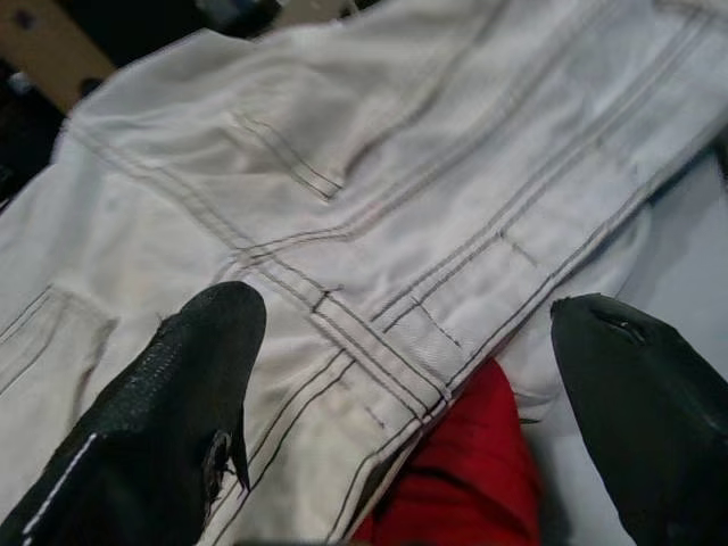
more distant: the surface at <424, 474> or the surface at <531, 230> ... surface at <531, 230>
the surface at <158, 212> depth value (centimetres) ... 20
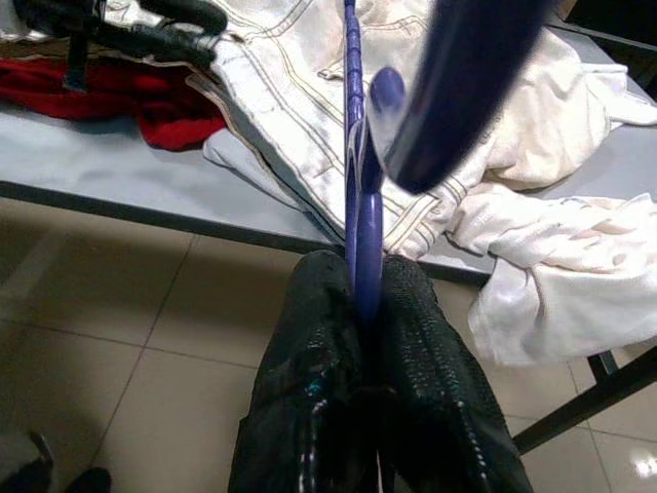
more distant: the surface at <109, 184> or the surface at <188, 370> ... surface at <188, 370>
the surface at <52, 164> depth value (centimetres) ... 28
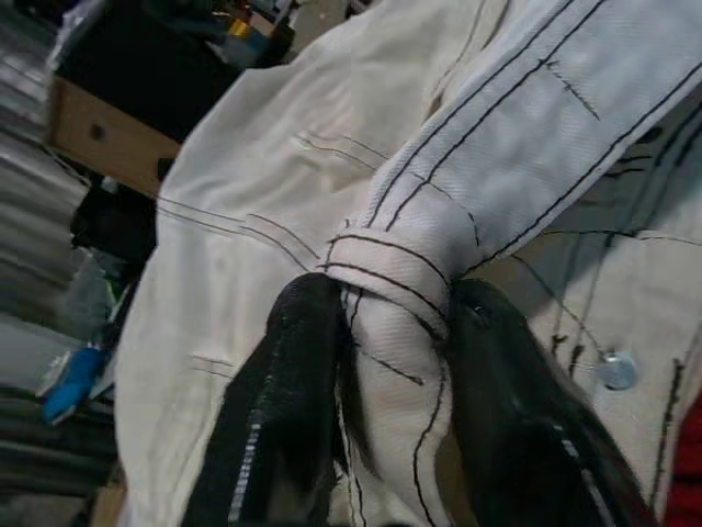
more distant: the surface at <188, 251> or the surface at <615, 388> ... surface at <188, 251>
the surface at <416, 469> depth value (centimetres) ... 8
